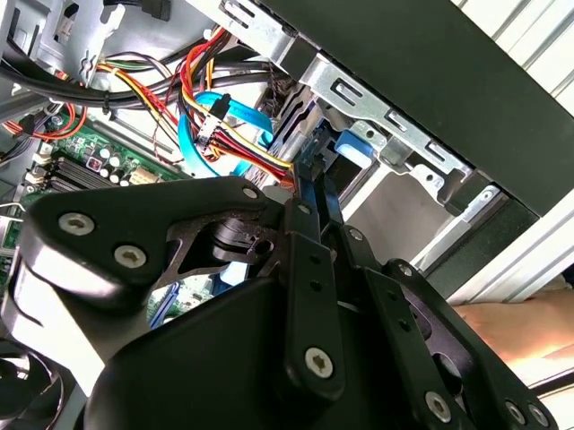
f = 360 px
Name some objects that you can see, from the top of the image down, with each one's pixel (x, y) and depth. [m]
1. metal drive bracket: [92, 23]; 0.213 m
2. metal drive bracket: [260, 30]; 0.121 m
3. black cable: [253, 65]; 0.214 m
4. black cable: [16, 66]; 0.185 m
5. blue flat cable: [252, 116]; 0.192 m
6. black cable connector: [28, 124]; 0.244 m
7. blue plastic latch: [349, 145]; 0.147 m
8. green circuit board: [85, 147]; 0.293 m
9. metal drive bracket: [460, 225]; 0.162 m

